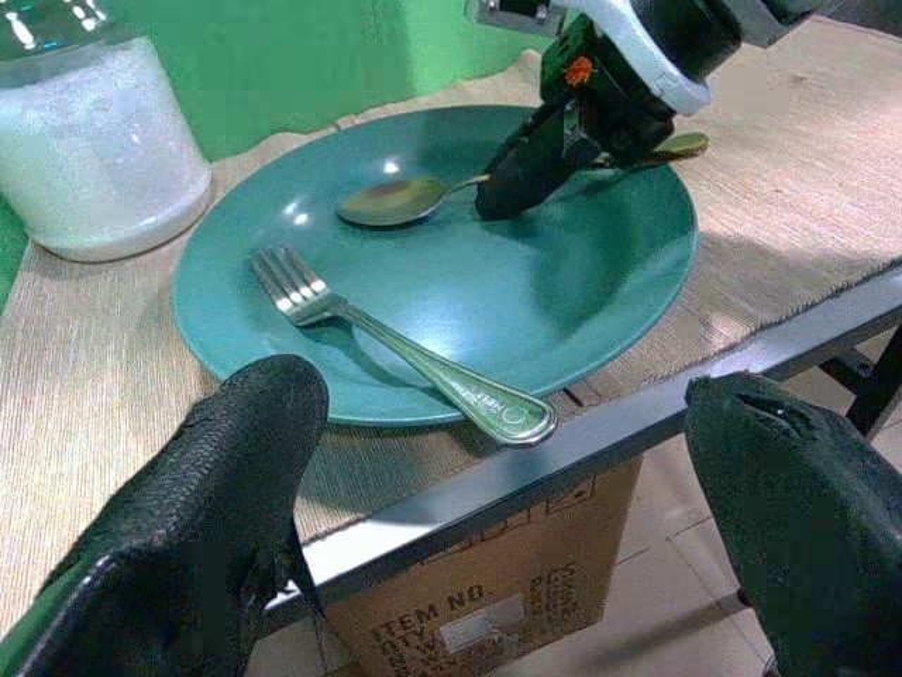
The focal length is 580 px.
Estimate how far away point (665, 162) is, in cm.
26.0
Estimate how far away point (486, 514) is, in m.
0.209
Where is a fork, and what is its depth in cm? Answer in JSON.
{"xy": [391, 342], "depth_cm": 21.4}
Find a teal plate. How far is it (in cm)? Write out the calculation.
Position in the image: (565, 303)
Edges: (182, 336), (688, 193)
Span in pixels = √((688 - 182)² + (336 - 193)²) = 526 px
Real span ≈ 21.6 cm
Distance from the camera = focal length · real span / span in pixels = 580 · 21.6 / 526 = 23.8 cm
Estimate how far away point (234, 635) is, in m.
0.069
